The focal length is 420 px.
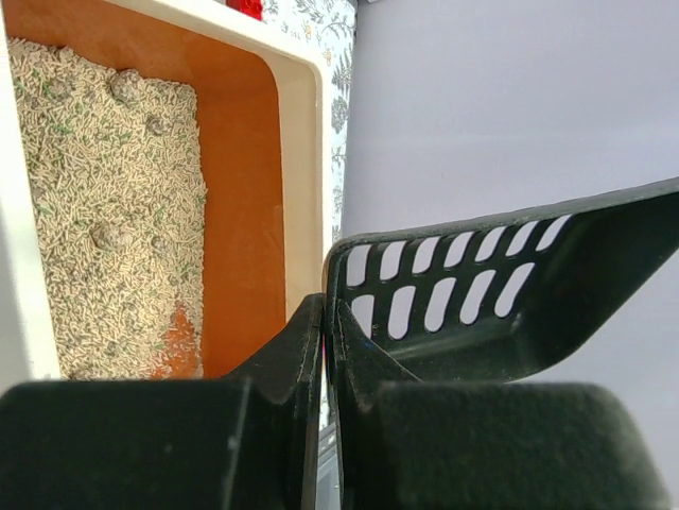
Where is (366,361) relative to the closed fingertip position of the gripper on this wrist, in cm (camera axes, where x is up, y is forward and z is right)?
(-0.4, -6.1, 0.9)

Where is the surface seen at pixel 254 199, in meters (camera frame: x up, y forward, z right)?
(0.056, 0.394, -0.073)

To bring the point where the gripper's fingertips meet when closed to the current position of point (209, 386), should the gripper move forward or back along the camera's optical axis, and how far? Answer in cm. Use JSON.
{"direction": "back", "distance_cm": 11.4}

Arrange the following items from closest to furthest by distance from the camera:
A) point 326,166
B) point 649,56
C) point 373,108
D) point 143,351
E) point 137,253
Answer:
point 326,166 → point 137,253 → point 143,351 → point 649,56 → point 373,108

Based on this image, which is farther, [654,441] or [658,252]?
[658,252]

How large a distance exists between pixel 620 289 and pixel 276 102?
29.1 cm

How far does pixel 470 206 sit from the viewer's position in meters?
0.64

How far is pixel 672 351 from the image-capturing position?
51.8 centimetres

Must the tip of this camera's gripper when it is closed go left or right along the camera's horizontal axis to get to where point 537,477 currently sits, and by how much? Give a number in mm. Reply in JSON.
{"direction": "right", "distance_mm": 16}

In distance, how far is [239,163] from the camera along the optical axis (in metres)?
0.39

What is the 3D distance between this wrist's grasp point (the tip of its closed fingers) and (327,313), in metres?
0.02

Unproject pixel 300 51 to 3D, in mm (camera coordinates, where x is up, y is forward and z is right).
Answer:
(145, 289, -21)

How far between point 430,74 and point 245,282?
1.549 ft

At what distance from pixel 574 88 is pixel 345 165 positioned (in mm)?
347

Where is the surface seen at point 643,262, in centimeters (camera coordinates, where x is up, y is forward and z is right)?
(-0.2, 19.4, 14.8)

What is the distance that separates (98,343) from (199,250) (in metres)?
0.13

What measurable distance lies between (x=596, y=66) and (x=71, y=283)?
0.66 metres

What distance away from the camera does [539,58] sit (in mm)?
584

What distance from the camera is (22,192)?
155 mm

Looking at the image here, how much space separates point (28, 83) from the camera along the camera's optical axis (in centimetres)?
27.0

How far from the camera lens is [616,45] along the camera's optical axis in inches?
21.17

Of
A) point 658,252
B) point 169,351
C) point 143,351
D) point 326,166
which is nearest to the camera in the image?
point 658,252

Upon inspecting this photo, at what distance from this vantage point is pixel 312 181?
347 mm

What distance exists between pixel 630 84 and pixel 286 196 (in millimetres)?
487

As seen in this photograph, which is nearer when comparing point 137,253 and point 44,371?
point 44,371

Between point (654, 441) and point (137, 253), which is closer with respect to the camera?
point (654, 441)

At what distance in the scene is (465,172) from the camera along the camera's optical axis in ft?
2.12
